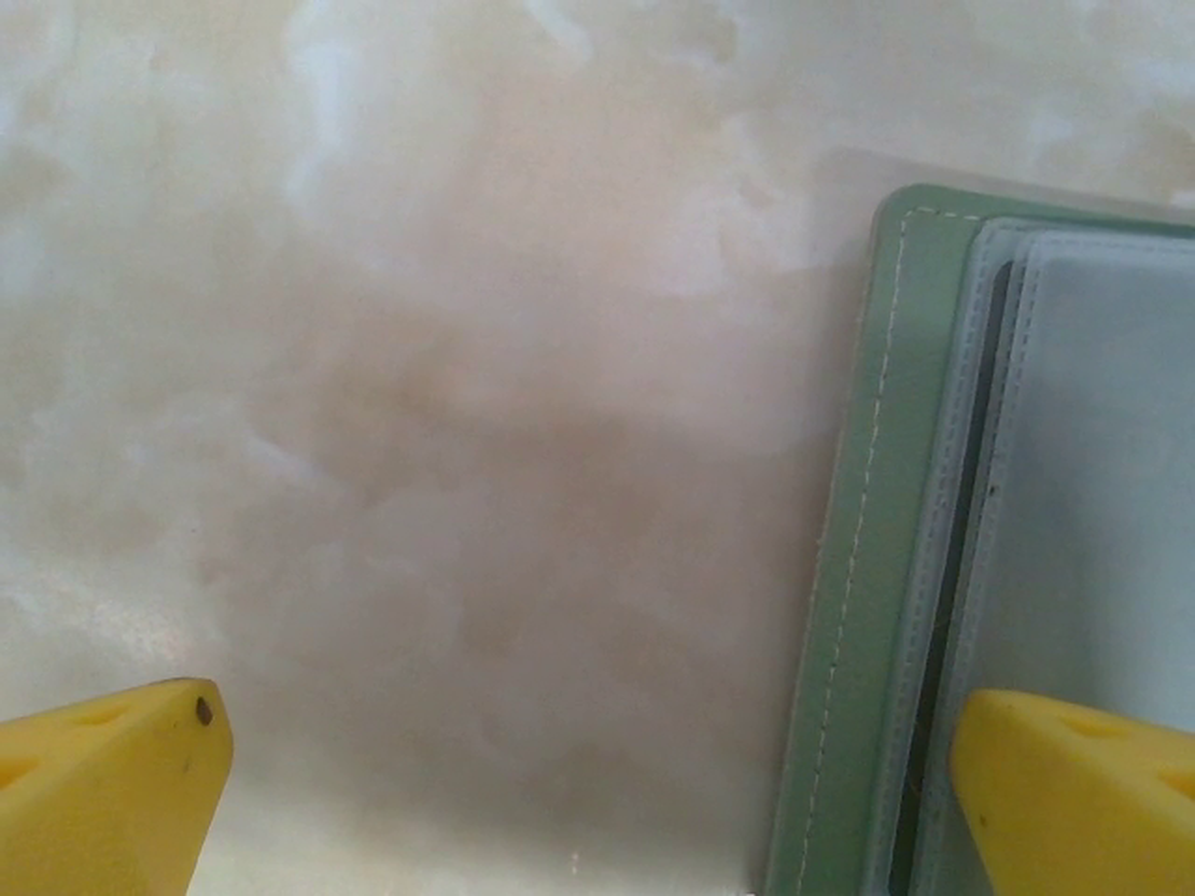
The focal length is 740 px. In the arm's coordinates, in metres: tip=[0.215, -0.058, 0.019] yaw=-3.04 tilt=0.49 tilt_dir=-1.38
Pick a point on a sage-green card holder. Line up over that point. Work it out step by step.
Sage-green card holder: pixel (1011, 392)
Where the gripper would land: (595, 695)
Error right in the image ≈ 0.054 m
Error up in the image ≈ 0.042 m
Image right, in the arm's axes = (cos(yaw), sin(yaw)) = (cos(-3.04), sin(-3.04)) = (-0.995, -0.101)
Image up, in the arm's axes = (-sin(yaw), cos(yaw)) = (0.101, -0.995)
Move = error right × image right + error up × image up = 0.054 × (-0.995, -0.101) + 0.042 × (0.101, -0.995) = (-0.049, -0.047) m
Target = tip + move = (0.215, -0.058) + (-0.049, -0.047) = (0.166, -0.105) m
Distance to move = √((-0.049)² + (-0.047)²) = 0.068 m
Lined up to begin with (within 0.02 m)? 0.068 ≥ 0.02, so no
